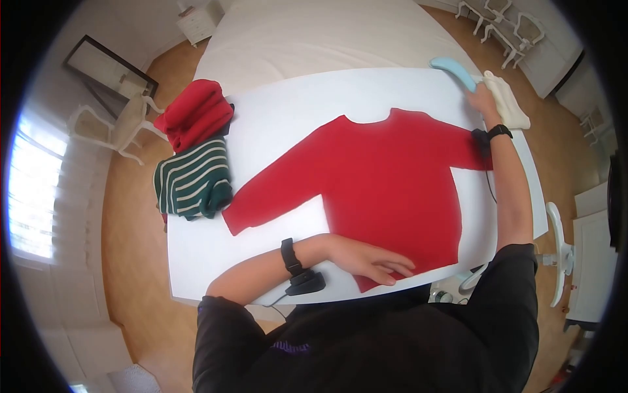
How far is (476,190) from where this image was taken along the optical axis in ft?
1.231

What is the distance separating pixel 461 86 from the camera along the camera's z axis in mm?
436

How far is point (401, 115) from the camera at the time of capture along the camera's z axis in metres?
0.435

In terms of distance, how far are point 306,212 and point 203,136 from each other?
33.1 centimetres

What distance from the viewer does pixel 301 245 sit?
13.24 inches

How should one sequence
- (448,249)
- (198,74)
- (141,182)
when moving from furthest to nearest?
(141,182)
(198,74)
(448,249)

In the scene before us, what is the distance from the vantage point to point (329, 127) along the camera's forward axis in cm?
45.3

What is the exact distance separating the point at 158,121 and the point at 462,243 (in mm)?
842

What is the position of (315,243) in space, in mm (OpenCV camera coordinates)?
(0, 71, 333)

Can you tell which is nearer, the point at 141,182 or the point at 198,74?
the point at 198,74

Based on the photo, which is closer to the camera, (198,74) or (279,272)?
(279,272)

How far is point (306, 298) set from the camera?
15.06 inches

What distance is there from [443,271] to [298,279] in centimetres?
33.9

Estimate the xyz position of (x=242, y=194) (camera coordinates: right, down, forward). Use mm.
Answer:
(-168, -17, 443)

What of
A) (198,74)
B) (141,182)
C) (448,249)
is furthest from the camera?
(141,182)

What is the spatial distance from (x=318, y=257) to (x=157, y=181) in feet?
1.570

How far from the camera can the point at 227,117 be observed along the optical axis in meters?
0.463

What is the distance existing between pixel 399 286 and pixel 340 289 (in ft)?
0.427

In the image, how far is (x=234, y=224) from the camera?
42.9cm

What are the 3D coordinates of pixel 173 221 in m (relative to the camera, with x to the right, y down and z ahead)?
(-0.398, 0.056, 0.459)

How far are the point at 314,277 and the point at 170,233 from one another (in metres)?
0.429

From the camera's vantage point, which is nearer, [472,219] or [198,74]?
[472,219]

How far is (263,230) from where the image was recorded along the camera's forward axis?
1.394 ft
